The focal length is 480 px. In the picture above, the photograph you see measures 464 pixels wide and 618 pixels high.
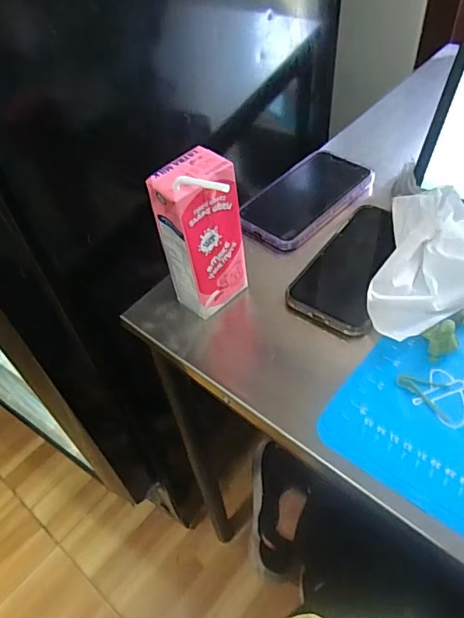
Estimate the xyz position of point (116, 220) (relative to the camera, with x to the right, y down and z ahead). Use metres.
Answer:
(-0.157, -0.120, 0.647)

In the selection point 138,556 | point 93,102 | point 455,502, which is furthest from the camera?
point 138,556

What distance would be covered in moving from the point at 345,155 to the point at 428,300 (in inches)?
10.70

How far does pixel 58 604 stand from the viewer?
934mm

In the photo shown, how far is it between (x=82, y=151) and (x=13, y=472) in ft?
2.758

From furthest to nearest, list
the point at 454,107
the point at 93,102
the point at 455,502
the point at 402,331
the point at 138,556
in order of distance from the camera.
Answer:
the point at 138,556 → the point at 93,102 → the point at 454,107 → the point at 402,331 → the point at 455,502

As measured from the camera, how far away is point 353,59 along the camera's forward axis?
2.699ft

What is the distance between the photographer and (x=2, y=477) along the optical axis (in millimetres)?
1104

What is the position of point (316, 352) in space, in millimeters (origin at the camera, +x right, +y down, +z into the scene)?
(89, 45, 498)

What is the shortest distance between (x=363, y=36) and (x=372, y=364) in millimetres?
666

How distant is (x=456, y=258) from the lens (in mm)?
397

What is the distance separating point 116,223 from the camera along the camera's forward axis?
0.647 m

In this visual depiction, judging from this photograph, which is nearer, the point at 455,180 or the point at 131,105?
the point at 455,180

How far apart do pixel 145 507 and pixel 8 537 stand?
30.5 centimetres

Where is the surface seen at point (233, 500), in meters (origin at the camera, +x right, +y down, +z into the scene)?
(0.002, 0.410, 1.015)

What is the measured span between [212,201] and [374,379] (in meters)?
0.183

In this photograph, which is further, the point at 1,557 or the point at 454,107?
the point at 1,557

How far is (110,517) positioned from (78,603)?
0.162 m

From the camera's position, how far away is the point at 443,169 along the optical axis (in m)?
0.487

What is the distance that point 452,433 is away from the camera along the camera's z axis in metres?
0.336

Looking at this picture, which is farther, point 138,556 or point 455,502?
point 138,556

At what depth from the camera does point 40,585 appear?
0.957 m

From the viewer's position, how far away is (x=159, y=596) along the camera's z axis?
3.066 feet
